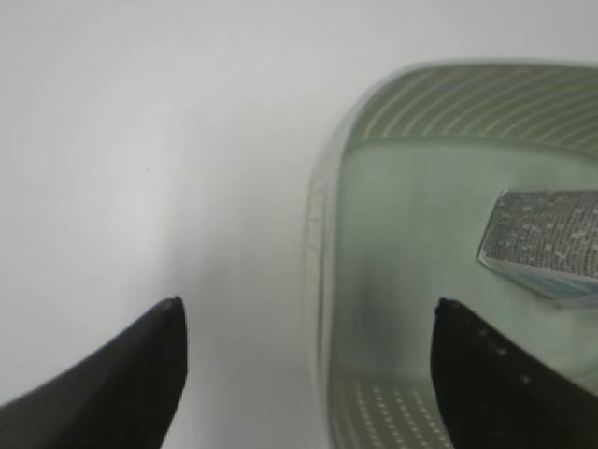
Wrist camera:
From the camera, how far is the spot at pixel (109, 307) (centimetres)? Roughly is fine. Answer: 21 centimetres.
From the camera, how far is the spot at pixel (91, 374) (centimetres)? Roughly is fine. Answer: 8 centimetres.
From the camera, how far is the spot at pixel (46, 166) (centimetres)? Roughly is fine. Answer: 20 centimetres.
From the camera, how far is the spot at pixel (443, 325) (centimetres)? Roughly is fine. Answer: 11 centimetres.
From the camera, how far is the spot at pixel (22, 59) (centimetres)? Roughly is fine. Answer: 20 centimetres.
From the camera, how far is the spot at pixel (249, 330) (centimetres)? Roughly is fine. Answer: 22 centimetres.
